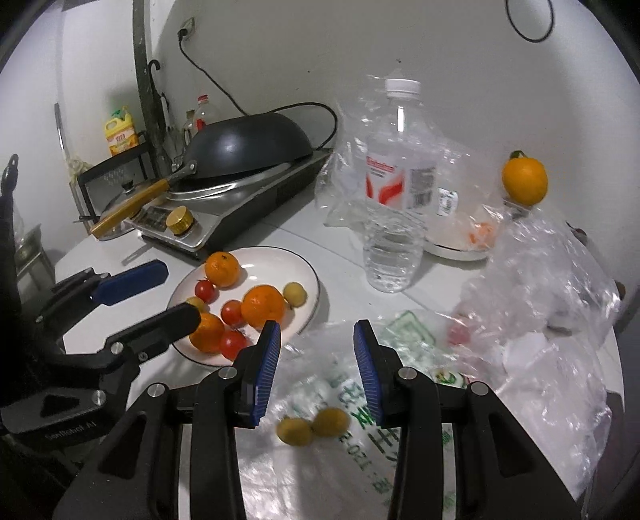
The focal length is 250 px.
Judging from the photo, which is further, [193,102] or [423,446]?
[193,102]

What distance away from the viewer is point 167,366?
0.703ft

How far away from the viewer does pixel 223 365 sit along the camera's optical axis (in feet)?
0.637

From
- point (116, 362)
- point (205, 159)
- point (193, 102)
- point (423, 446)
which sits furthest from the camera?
point (193, 102)

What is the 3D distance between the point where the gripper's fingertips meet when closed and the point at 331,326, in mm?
79

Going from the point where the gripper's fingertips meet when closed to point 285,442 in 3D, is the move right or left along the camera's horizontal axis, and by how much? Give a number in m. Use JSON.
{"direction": "left", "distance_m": 0.024}

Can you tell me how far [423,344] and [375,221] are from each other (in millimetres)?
128

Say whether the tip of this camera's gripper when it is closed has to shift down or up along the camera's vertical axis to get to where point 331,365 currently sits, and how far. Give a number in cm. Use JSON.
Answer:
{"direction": "down", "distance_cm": 5.3}

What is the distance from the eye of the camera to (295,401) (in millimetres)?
180

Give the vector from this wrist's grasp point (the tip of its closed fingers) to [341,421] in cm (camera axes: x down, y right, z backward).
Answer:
(8.0, 1.7, -2.3)

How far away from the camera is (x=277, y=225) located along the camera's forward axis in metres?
0.429

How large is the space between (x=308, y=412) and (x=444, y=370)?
0.419 ft

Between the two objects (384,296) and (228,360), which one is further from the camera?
(384,296)

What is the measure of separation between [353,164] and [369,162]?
0.301 feet

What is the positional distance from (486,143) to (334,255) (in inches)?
15.78

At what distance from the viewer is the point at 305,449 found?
0.150m

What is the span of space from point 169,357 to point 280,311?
0.468 ft

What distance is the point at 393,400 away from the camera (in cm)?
7.0

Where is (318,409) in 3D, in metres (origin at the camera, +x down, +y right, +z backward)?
(0.123, 0.002, -0.179)

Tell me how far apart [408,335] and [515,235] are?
0.131 metres

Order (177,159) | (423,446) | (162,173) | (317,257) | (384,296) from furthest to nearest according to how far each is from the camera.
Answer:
(162,173)
(177,159)
(317,257)
(384,296)
(423,446)

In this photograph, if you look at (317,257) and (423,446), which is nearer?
(423,446)

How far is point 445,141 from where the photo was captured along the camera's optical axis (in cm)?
25.8

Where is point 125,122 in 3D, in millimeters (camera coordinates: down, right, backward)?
(-590, -806, -677)

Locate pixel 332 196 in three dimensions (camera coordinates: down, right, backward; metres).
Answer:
(-0.100, 0.025, -0.369)

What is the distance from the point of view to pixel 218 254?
0.286 meters

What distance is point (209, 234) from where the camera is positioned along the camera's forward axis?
0.294 m
